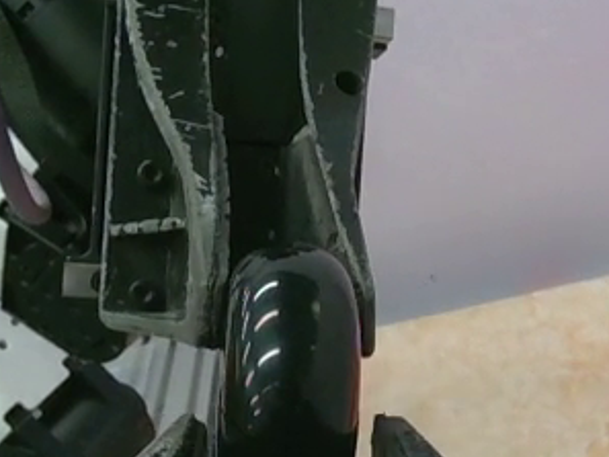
Q: Estimate the camera's range to pixel (140, 136). Give it in m. Round it. Just the number.
A: 0.19
Q: Estimate the distance between the camera and pixel (597, 203). Give it in m. Round it. Just the number.
A: 0.74
Q: Of the two, pixel (17, 384) and pixel (439, 376), which is closest to the camera?
A: pixel (17, 384)
Q: What distance is pixel (173, 388) from the camera at? Give it in m. Round it. Just the number.
A: 0.70
Q: Which is nearer in depth, pixel (433, 326) or pixel (109, 130)?
A: pixel (109, 130)
